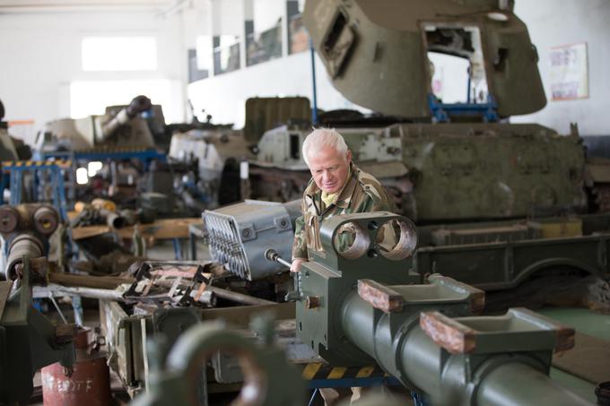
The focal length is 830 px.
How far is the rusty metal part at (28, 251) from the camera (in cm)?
518.4
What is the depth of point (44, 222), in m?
6.10
